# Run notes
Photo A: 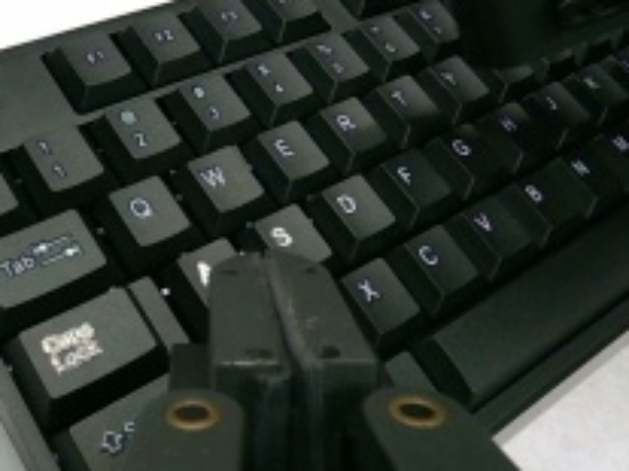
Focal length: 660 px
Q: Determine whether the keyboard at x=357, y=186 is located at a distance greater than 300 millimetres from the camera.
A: No.
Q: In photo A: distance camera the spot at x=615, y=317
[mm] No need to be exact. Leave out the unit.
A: 165
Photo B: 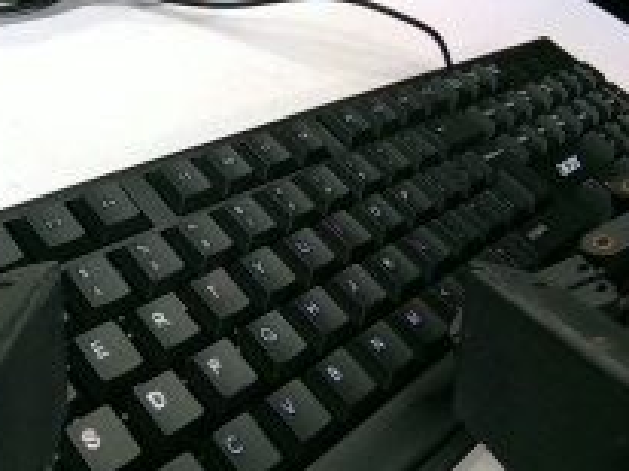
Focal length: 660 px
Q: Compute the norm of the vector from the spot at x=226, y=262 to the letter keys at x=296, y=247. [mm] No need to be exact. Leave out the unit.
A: 24
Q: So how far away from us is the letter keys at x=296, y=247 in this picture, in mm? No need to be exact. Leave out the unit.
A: 207
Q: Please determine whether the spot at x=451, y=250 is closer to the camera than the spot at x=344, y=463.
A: No.
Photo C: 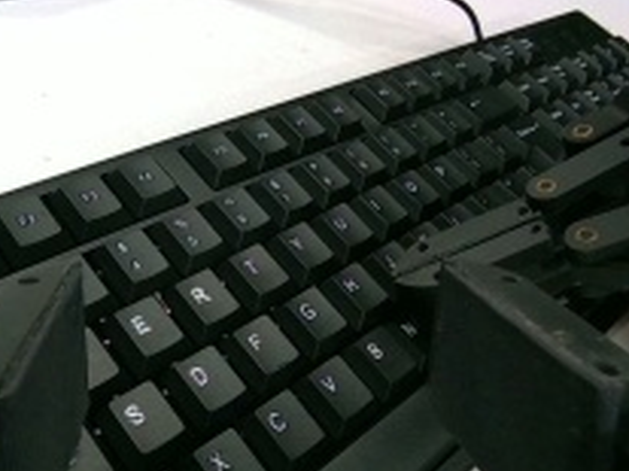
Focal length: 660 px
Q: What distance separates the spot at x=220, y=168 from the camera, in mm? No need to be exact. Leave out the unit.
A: 200
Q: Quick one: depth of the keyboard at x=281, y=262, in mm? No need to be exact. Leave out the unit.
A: 192
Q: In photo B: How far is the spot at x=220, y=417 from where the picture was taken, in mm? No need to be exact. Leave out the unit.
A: 161
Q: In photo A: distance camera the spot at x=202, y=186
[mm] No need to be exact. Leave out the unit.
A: 138
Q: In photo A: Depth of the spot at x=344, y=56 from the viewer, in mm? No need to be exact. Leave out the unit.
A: 174
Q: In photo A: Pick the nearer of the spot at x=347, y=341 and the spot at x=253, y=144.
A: spot at x=347, y=341
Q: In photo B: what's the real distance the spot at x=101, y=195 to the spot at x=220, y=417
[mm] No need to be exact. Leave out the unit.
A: 74
